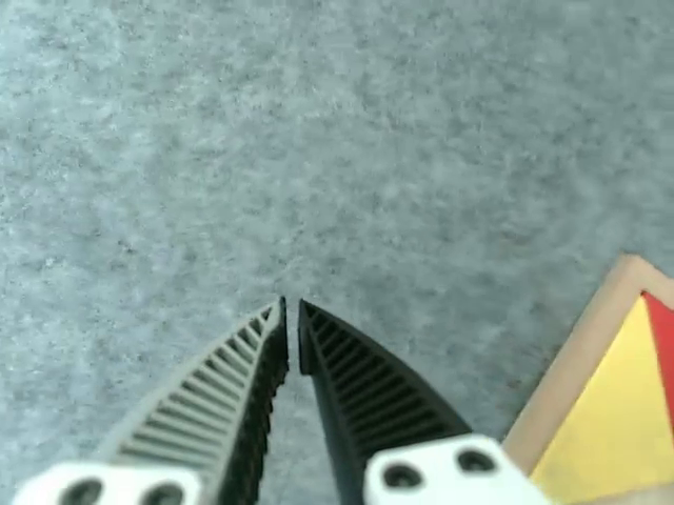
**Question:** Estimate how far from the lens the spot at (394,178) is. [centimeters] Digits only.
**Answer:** 18.6

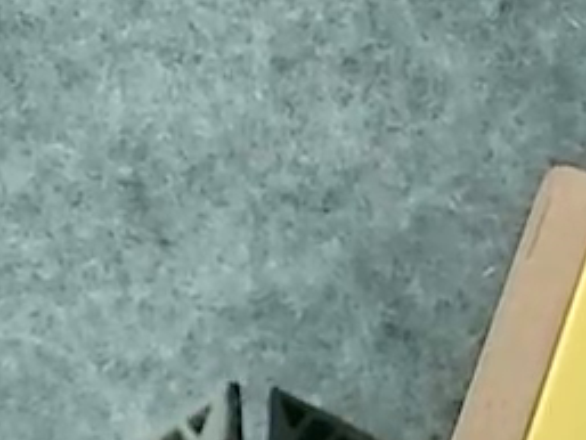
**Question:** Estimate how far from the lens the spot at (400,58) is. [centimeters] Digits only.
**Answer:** 19.3

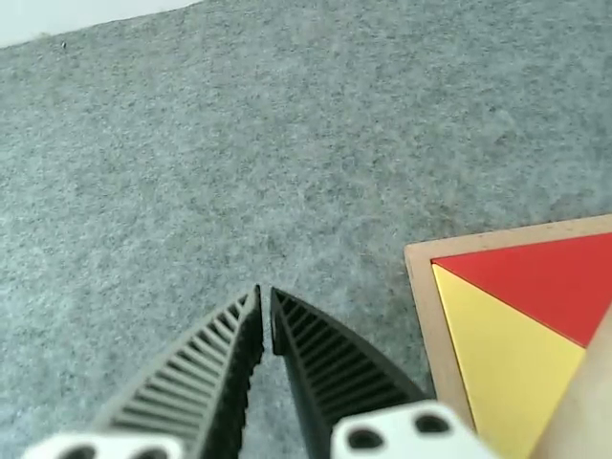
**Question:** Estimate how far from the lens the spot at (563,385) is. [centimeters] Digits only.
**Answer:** 16.9

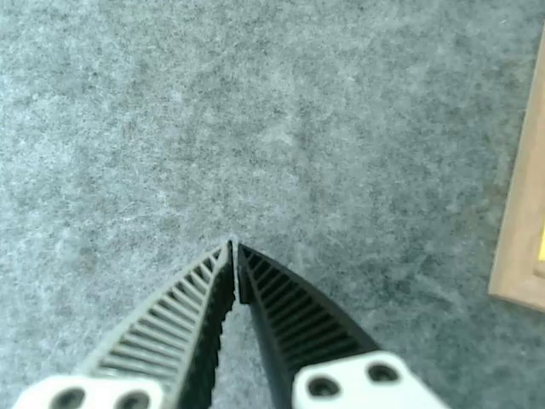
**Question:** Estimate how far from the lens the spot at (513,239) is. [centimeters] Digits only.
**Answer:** 13.5

